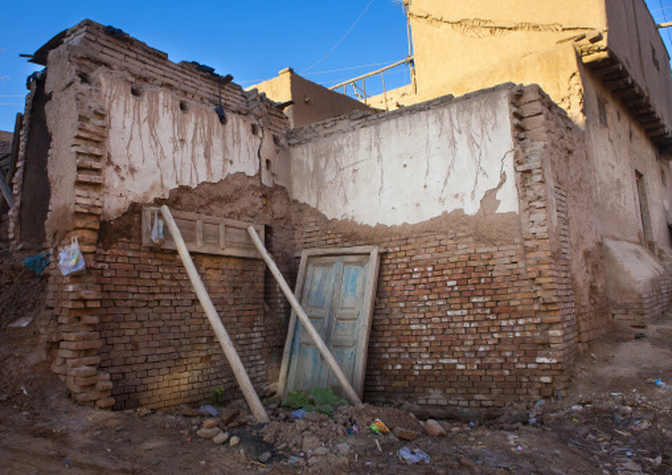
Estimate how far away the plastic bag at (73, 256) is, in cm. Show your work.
Edges: (72, 237), (82, 270)
Actual span ≈ 31.3 cm
Span in the image = √((82 − 72)² + (270 − 237)²) = 34 px
Focal length ≈ 490 px
Distance from the camera = focal length × actual span ÷ span in the image = 490 × 31.3 ÷ 34 = 451.1 cm
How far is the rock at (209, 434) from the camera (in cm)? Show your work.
Edges: (196, 432), (220, 431)
Actual span ≈ 19.4 cm
Span in the image = √((220 − 196)² + (432 − 431)²) = 24 px
Distance from the camera = focal length × actual span ÷ span in the image = 490 × 19.4 ÷ 24 = 396.1 cm
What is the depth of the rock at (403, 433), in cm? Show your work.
Edges: (392, 430), (418, 437)
Actual span ≈ 22.4 cm
Span in the image = √((418 − 392)² + (437 − 430)²) = 27 px
Distance from the camera = focal length × actual span ÷ span in the image = 490 × 22.4 ÷ 27 = 406.5 cm
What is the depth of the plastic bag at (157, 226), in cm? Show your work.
Edges: (158, 212), (154, 245)
Actual span ≈ 34.5 cm
Span in the image = √((158 − 154)² + (245 − 212)²) = 33 px
Distance from the camera = focal length × actual span ÷ span in the image = 490 × 34.5 ÷ 33 = 512.3 cm
